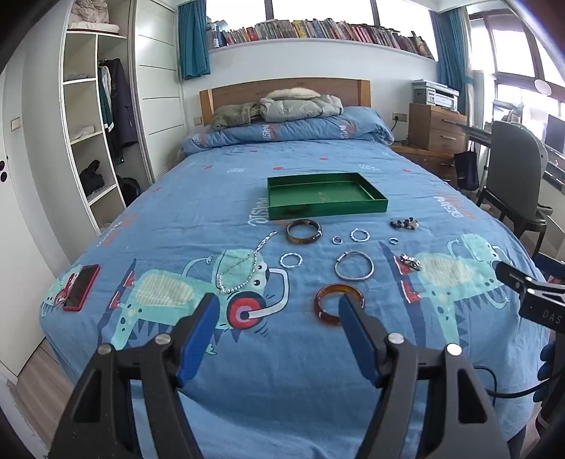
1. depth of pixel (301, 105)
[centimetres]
130.9 centimeters
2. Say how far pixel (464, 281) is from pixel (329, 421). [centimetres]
33.8 centimeters
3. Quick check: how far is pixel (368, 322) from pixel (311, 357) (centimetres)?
20.1 centimeters
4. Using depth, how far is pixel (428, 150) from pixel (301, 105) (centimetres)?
119.6 centimeters
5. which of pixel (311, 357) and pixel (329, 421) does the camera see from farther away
pixel (311, 357)
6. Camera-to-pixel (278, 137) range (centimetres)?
137.0 centimeters
